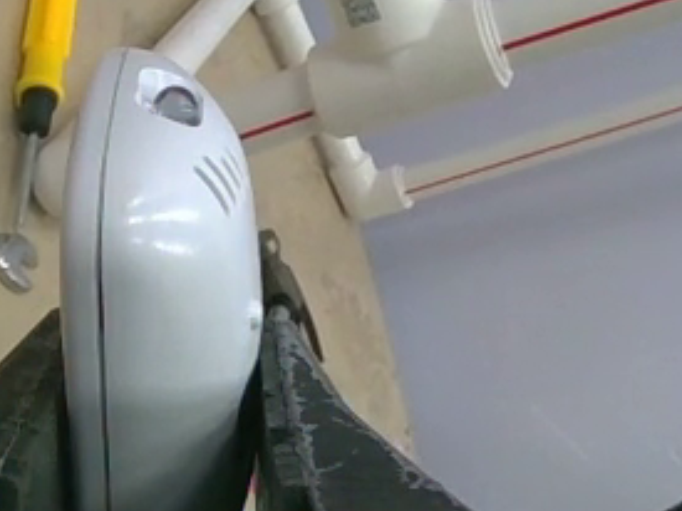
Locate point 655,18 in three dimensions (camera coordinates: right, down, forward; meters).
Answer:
(0.095, -0.072, 0.330)

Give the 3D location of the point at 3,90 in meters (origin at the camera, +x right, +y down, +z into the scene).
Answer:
(-0.134, -0.065, 0.406)

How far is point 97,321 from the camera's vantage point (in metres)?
0.111

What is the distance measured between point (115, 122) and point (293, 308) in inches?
19.20

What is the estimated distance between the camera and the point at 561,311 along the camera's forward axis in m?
0.830

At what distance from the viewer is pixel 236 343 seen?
119mm

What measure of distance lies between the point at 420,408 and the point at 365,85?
1.767 feet

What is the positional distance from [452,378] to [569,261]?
0.127 metres

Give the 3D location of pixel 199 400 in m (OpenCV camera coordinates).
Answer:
(-0.016, 0.015, 0.115)

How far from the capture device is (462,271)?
857 millimetres

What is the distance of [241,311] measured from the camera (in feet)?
0.392

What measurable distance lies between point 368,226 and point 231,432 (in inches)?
30.12

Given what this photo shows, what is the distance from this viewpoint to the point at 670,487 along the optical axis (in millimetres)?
794

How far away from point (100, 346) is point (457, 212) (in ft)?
2.492

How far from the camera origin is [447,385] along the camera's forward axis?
0.853 m

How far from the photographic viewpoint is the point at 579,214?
32.67 inches

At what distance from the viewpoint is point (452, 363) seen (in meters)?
0.853
